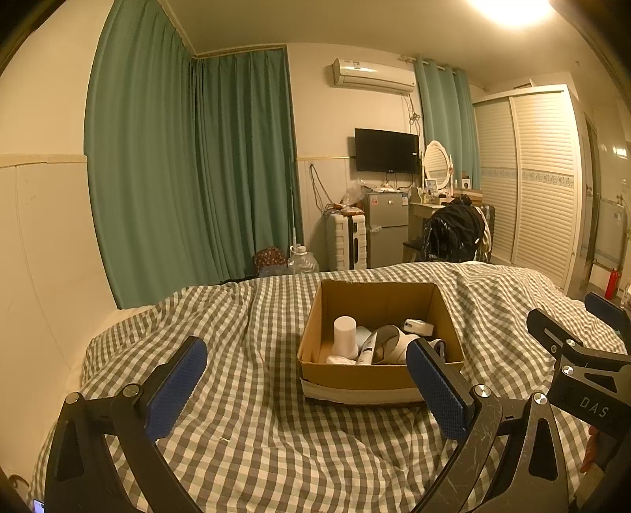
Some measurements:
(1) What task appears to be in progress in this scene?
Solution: Handling assorted items in a box
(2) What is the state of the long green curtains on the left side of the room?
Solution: The green curtains on the left are drawn shut.
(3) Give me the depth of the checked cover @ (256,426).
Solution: The checked cover @ (256,426) has a depth from the camera of 9.8 inches.
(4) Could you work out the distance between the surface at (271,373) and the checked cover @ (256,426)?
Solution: In the real scene, the surface at (271,373) and the checked cover @ (256,426) are separated by 5.0 inches, point to point.
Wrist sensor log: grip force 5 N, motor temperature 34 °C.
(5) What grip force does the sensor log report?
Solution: 5 N
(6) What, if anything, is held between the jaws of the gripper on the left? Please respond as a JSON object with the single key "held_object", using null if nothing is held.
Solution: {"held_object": null}
